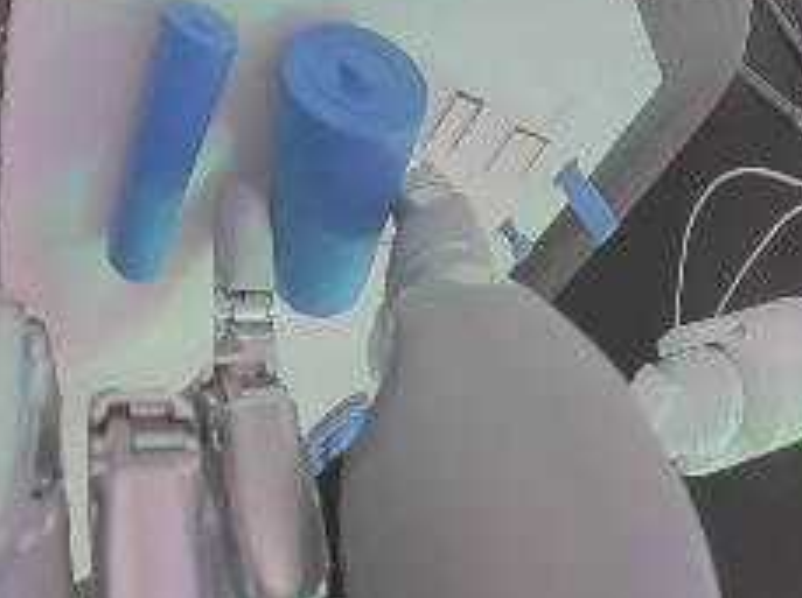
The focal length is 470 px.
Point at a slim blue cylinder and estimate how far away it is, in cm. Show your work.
Position in the image: (169, 138)
Endpoints: (126, 276), (207, 8)
Apparent span = √((207 − 126)² + (276 − 8)²) = 280 px
Real span ≈ 4.9 cm
Distance = focal length × real span ÷ apparent span = 470 × 4.9 ÷ 280 = 8.2 cm
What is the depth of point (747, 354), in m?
0.317
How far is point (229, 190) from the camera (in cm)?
11.9
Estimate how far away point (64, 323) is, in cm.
11.6
